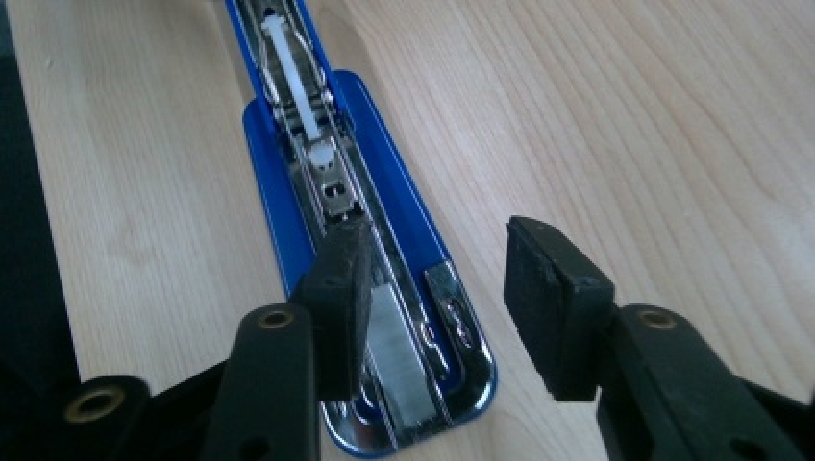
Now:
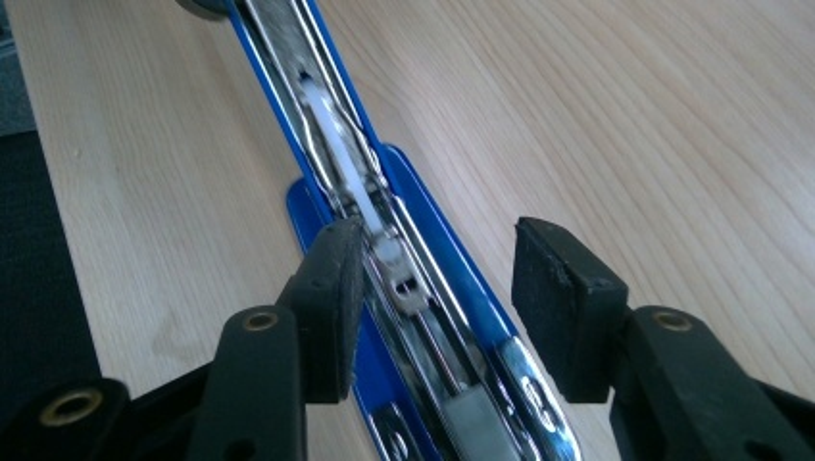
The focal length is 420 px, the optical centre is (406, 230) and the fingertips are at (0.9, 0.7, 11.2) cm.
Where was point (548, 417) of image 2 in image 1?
[467, 336]
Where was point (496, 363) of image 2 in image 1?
[423, 284]
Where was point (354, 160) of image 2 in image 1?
[304, 79]
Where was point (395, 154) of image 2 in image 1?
[357, 85]
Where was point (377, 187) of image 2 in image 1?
[321, 101]
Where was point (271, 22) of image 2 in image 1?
out of view
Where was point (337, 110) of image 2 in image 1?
[292, 33]
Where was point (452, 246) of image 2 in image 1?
[402, 178]
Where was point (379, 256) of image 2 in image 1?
[313, 161]
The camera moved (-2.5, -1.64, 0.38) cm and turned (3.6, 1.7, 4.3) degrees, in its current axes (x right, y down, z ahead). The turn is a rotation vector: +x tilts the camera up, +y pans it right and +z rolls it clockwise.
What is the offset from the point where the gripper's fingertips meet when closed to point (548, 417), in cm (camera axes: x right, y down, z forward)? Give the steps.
In image 1: (467, 336)
Lens distortion: small
With the camera's turn undone = (467, 336) rotated by (-3.6, -1.7, -4.3) degrees = (464, 360)
Shift in x = 464 - 548 = -84 px
Pixels from centre = 464 - 406 = 58 px
Depth = (focal length · move right - pixels from centre · move ahead) / shift = (420 · (-2.5) - 58 · 0.38) / (-84) = (-1050 - 22.04) / (-84) = -1072.04 / (-84) = 12.8 cm
Right of the camera = (x - centre x) · depth / focal length = (548 - 406) · 12.8 / 420 = 4.3 cm
Down from the camera = (y - centre y) · depth / focal length = (417 - 230) · 12.8 / 420 = 5.7 cm
Offset = (right, down, depth) - fingertips = (4.3, 5.7, 12.8) - (0.9, 0.7, 11.2) = (3.4, 5.0, 1.6) cm
Between the fingers? no
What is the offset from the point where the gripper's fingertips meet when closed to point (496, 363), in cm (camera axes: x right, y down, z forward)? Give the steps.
In image 1: (423, 284)
Lens distortion: small
With the camera's turn undone = (423, 284) rotated by (-3.6, -1.7, -4.3) degrees = (416, 310)
Shift in x = 416 - 496 = -80 px
Pixels from centre = 416 - 406 = 10 px
Depth = (focal length · move right - pixels from centre · move ahead) / shift = (420 · (-2.5) - 10 · 0.38) / (-80) = (-1050 - 3.8) / (-80) = -1053.8 / (-80) = 13.2 cm
Right of the camera = (x - centre x) · depth / focal length = (496 - 406) · 13.2 / 420 = 2.8 cm
Down from the camera = (y - centre y) · depth / focal length = (363 - 230) · 13.2 / 420 = 4.2 cm
Offset = (right, down, depth) - fingertips = (2.8, 4.2, 13.2) - (0.9, 0.7, 11.2) = (1.9, 3.5, 2.0) cm
Between the fingers? no
